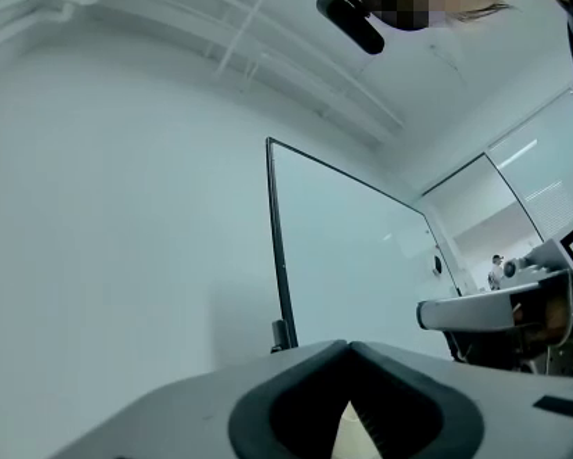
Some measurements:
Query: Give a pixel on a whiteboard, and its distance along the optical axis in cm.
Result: column 350, row 255, 55.0 centimetres
